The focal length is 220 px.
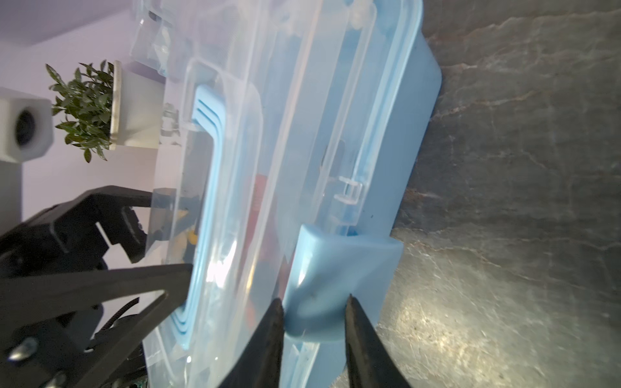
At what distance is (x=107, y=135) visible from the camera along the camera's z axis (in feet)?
1.347

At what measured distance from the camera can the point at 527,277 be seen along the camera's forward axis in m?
0.113

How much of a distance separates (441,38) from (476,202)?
10.3 cm

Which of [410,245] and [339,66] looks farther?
[410,245]

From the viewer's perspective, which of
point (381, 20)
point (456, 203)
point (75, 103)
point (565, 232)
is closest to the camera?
point (381, 20)

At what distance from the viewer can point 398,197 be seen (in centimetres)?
14.8

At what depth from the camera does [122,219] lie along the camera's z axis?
17.3 cm

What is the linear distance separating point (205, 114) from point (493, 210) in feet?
0.532

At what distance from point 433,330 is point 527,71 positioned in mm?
152

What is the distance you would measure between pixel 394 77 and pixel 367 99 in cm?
1.3

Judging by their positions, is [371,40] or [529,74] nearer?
[371,40]

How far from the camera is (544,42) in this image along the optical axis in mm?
112

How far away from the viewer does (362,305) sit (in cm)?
9.3

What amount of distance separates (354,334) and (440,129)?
0.128 metres

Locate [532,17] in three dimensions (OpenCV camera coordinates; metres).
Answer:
(0.118, -0.085, 0.116)

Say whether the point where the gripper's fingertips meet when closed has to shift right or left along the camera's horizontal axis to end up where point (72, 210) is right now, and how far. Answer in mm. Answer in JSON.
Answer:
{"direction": "left", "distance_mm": 162}

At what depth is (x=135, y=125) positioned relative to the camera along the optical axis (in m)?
0.420

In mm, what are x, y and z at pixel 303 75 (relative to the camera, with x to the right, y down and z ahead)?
(-2, -37, 77)

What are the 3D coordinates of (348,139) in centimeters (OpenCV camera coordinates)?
(1.6, -2.0, 9.2)

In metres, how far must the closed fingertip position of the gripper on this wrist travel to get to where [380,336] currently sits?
0.104

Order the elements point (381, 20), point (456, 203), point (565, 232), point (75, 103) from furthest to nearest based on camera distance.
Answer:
1. point (75, 103)
2. point (456, 203)
3. point (565, 232)
4. point (381, 20)

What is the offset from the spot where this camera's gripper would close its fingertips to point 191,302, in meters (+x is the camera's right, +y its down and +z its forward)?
(-0.061, 0.003, 0.016)

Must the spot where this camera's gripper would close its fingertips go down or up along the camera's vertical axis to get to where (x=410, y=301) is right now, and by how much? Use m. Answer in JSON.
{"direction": "down", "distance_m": 0.023}

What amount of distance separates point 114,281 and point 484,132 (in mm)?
208

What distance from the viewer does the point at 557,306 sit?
0.106 m

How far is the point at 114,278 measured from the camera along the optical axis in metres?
0.102

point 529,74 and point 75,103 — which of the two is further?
point 75,103
